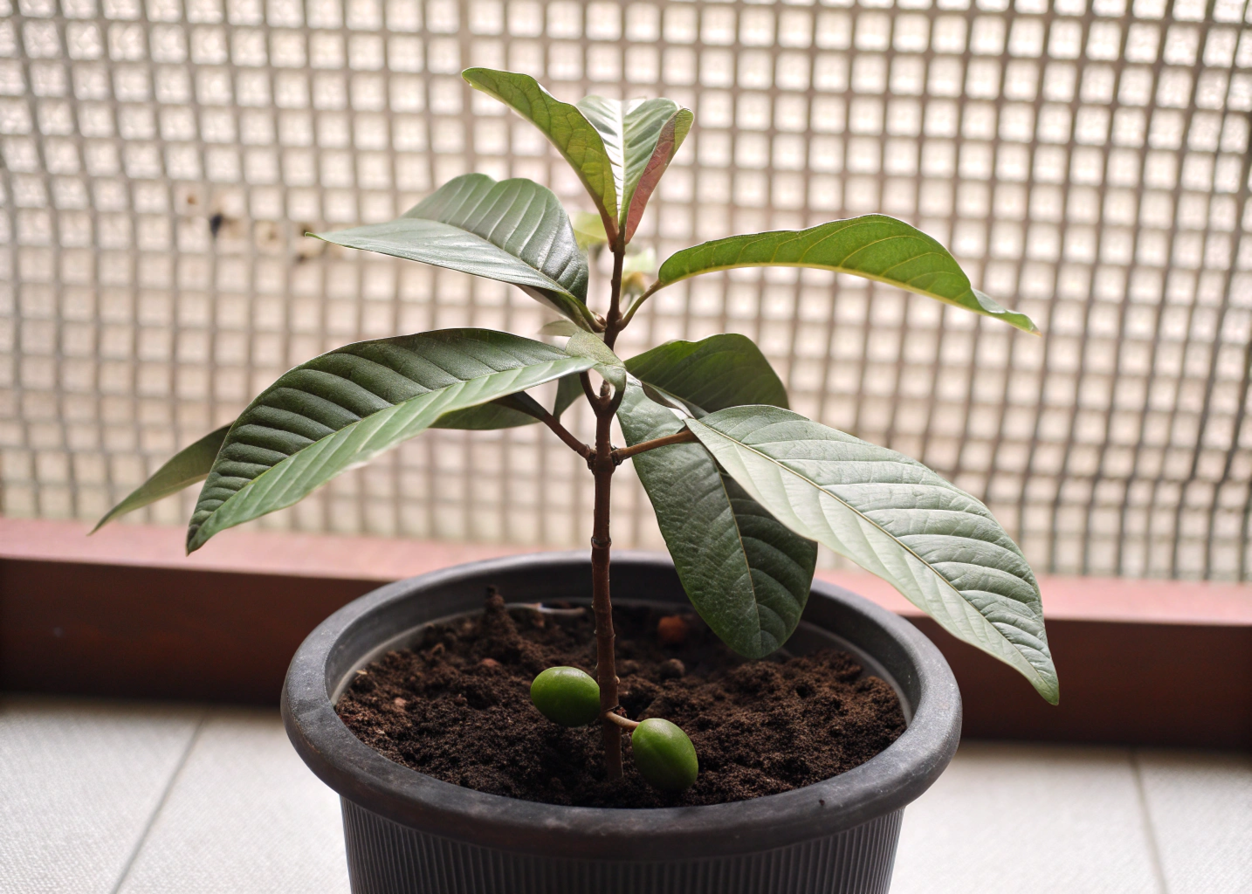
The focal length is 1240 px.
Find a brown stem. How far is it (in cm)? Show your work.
Pixel: (601, 597)
Edge pixels: (601, 402), (608, 778)
Span in the image = √((608 - 601)² + (778 - 402)²) = 376 px
Physical span ≈ 12.7 cm
Depth = focal length × physical span / span in the image = 1240 × 12.7 / 376 = 41.9 cm
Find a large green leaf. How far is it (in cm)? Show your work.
Pixel: (360, 412)
Edge pixels: (202, 491), (588, 360)
Span in the image = √((588 - 202)² + (491 - 360)²) = 408 px
Physical span ≈ 11.7 cm
Depth = focal length × physical span / span in the image = 1240 × 11.7 / 408 = 35.6 cm
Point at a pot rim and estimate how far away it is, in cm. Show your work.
Pixel: (617, 821)
Edge pixels: (287, 732), (948, 761)
Span in the image = √((948 - 287)² + (761 - 732)²) = 662 px
Physical span ≈ 20.1 cm
Depth = focal length × physical span / span in the image = 1240 × 20.1 / 662 = 37.6 cm
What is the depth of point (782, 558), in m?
0.420
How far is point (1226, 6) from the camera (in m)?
0.615
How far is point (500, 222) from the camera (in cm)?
43.3
